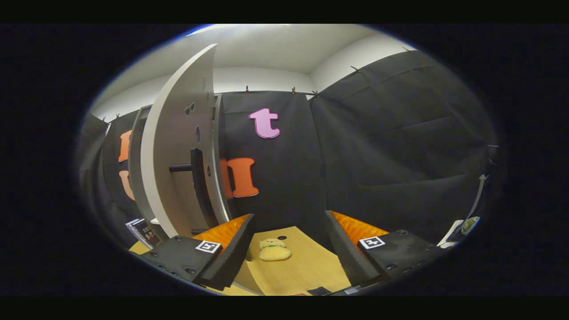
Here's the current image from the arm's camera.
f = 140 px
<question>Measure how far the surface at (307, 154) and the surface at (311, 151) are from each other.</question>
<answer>1.7 in</answer>
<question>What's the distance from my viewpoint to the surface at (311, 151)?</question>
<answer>40.1 in</answer>
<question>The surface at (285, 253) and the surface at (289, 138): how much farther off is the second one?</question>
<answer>14.5 in</answer>
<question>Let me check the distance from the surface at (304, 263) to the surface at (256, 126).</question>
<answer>39.9 in</answer>
